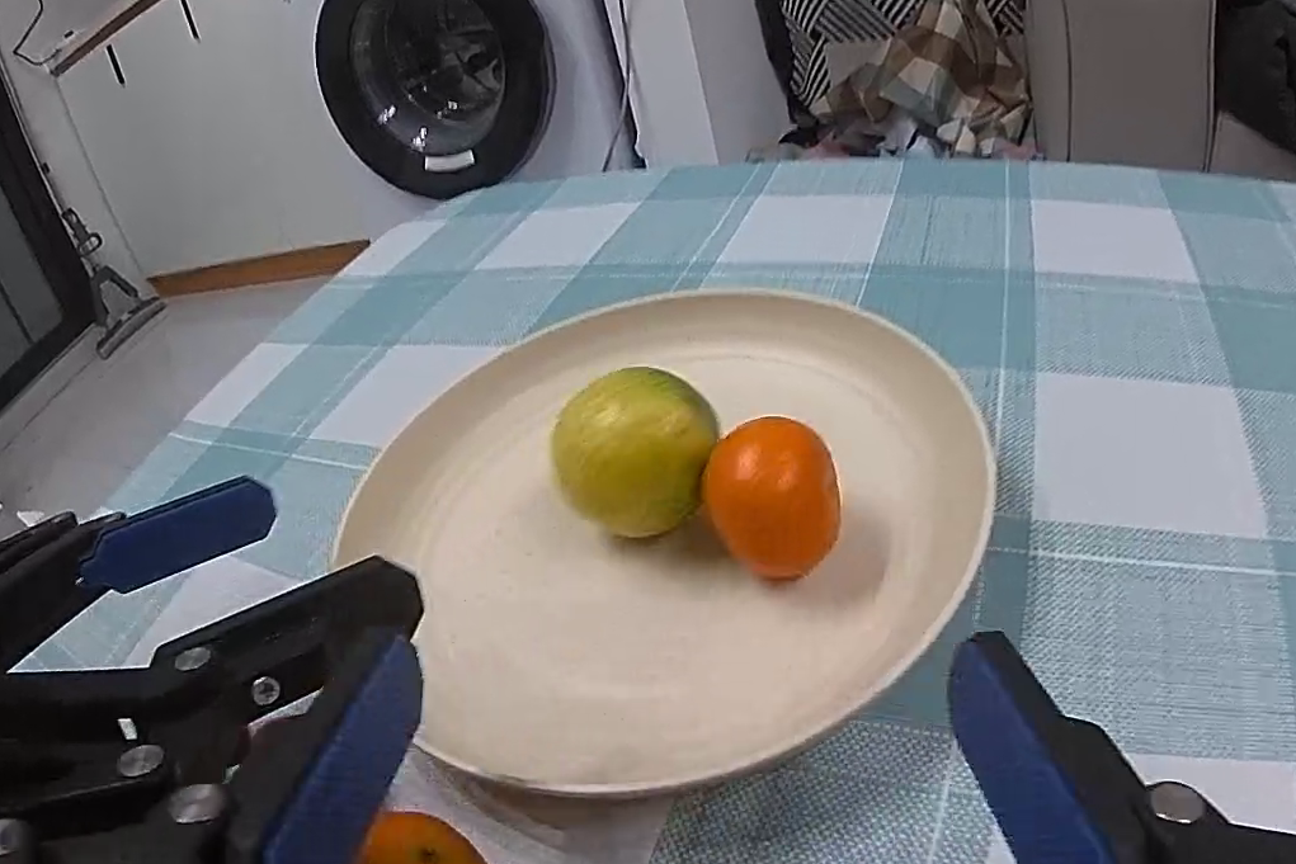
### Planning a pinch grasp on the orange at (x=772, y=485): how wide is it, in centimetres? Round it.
3

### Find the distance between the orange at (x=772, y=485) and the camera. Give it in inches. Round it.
7

